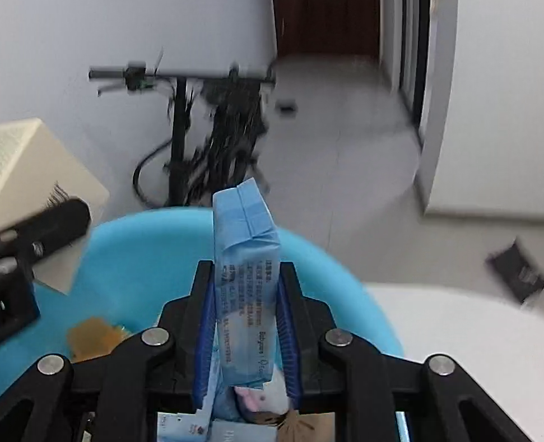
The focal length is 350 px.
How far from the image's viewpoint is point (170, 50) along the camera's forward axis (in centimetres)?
146.7

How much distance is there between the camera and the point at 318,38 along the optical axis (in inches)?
137.56

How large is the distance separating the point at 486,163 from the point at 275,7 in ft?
10.09

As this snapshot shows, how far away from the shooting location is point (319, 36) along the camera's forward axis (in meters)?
3.48

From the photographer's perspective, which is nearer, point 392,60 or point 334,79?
point 392,60

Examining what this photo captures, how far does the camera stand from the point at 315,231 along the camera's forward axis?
154.8cm

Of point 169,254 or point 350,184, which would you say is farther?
point 350,184

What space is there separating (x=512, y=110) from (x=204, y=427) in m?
1.50

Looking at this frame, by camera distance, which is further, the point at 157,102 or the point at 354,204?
the point at 354,204

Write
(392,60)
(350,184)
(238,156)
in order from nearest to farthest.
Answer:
(238,156) < (350,184) < (392,60)

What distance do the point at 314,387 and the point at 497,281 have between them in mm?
1506

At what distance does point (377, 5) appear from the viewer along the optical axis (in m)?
3.09

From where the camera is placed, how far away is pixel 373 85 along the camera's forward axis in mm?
3005

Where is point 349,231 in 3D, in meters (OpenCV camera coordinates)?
(0.351, 0.049, 1.540)

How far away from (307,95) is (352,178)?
1322 millimetres

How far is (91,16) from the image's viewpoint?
2.955 ft

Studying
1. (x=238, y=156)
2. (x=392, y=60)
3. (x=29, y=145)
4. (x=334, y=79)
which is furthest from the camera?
(x=334, y=79)

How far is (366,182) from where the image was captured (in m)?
1.81

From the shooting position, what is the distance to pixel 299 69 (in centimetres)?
343.8

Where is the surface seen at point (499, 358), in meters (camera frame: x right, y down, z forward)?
(0.251, 0.157, 0.297)

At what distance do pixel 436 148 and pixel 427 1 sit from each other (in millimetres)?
1137

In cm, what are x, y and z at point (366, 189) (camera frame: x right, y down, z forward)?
(50.0, -16.1, 177.6)

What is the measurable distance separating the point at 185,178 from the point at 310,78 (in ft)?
8.61
